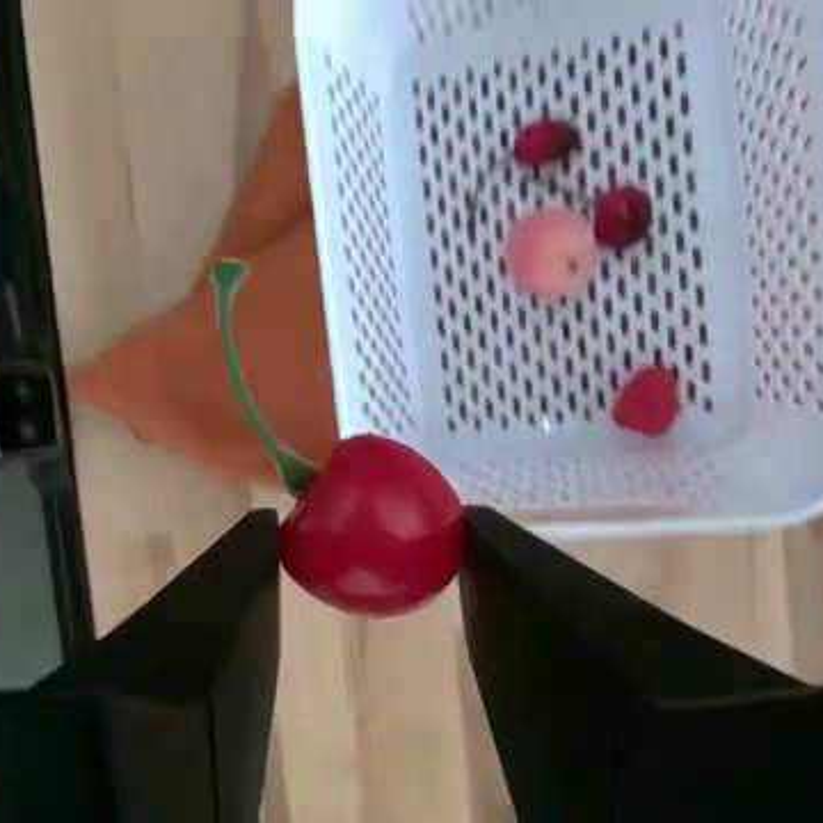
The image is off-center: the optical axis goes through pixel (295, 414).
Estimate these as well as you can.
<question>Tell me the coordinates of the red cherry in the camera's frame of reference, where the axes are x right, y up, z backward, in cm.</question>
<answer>(0.8, -1.5, -9.8)</answer>
